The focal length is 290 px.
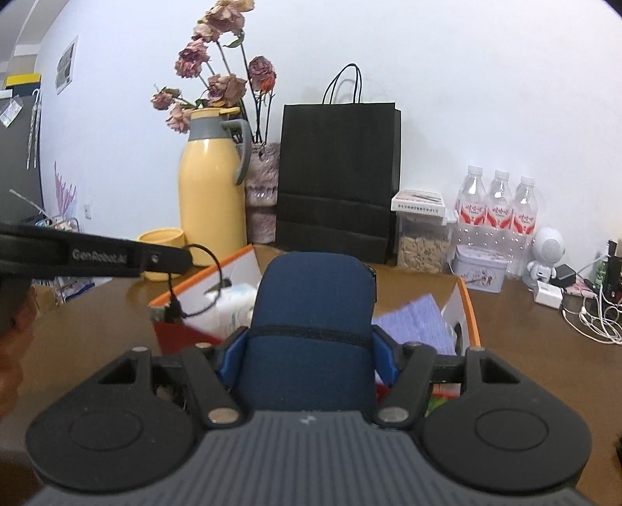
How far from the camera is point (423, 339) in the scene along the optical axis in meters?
0.26

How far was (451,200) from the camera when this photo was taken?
1.908 feet

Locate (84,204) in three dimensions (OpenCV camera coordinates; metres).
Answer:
(-1.311, -0.318, 1.287)

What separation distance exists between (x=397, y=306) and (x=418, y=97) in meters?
0.46

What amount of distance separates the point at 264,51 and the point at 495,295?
804 millimetres

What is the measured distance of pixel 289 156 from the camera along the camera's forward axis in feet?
1.96

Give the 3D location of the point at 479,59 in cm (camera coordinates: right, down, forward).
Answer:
(36.9, -43.8, 44.1)

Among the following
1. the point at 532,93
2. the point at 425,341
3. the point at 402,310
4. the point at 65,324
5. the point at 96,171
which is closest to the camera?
the point at 425,341

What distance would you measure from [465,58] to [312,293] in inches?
25.56

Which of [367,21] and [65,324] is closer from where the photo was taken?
[65,324]

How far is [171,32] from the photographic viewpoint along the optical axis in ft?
2.37

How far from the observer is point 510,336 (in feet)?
1.13

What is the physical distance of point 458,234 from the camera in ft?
1.80

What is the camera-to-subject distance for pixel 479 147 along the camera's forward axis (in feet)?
1.70

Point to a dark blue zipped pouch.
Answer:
[311, 311]

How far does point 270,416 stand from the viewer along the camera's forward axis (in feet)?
0.18

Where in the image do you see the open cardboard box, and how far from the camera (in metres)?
(463, 311), 0.301 metres

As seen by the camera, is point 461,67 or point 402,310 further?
point 461,67

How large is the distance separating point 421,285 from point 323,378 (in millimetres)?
316
